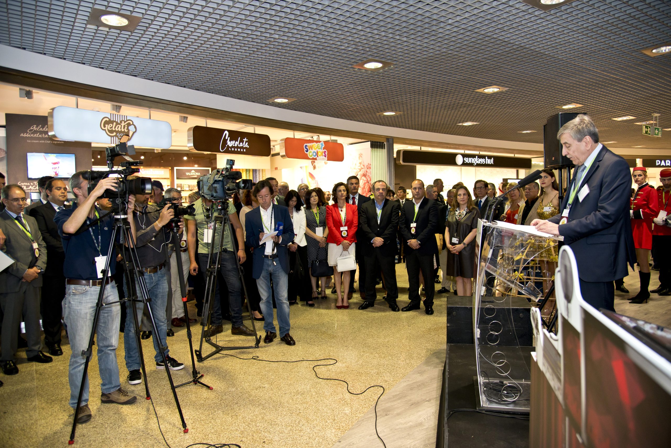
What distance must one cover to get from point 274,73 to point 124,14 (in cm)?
190

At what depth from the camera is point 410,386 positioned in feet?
10.7

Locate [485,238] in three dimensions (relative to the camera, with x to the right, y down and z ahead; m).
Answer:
(0.84, 0.08, 2.34)

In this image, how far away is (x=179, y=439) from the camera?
8.49 feet

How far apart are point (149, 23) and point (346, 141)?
5.93m

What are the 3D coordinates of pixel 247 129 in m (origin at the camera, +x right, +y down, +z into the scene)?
(-1.83, -1.95, 8.70)

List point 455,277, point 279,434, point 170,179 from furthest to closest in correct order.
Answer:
point 170,179 > point 455,277 > point 279,434

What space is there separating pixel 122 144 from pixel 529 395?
9.11ft

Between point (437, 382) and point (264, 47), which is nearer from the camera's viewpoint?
point (437, 382)

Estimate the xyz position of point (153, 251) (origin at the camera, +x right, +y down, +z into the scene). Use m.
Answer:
(-1.57, 0.23, 3.61)

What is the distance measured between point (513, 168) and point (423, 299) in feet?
26.7

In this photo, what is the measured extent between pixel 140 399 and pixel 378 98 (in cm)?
496

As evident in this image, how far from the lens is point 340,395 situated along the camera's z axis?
3.12 meters

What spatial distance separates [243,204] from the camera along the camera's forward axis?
5336mm

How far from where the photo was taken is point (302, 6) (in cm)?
332

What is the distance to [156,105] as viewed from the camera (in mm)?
5266

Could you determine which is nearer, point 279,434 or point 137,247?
point 279,434

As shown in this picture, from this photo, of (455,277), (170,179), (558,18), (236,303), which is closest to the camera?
(558,18)

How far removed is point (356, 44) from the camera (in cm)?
412

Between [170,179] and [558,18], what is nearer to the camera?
[558,18]

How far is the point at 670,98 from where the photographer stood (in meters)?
6.84

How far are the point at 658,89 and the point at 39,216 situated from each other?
8.27 m

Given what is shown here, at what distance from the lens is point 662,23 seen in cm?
390
